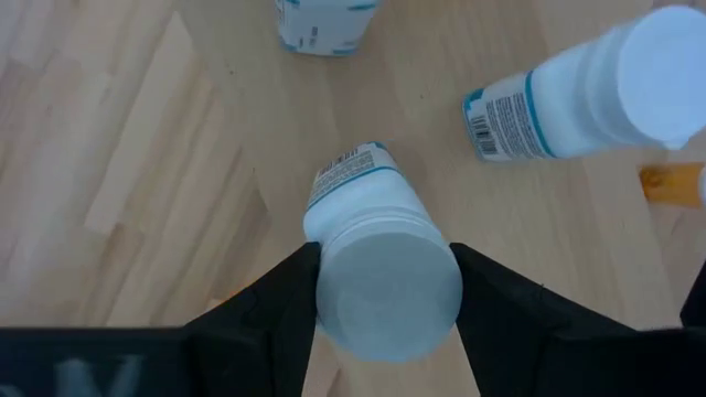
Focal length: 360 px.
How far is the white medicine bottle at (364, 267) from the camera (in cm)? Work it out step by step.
Actual size ≈ 3.6 cm
Edges: (316, 298), (433, 224)
Apparent size = √((433 - 316)² + (298 - 224)²) = 138 px
Depth = focal length · actual size / apparent size = 360 · 3.6 / 138 = 9.4 cm
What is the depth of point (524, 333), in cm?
6.7
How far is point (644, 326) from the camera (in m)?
0.21
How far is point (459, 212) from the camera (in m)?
0.19
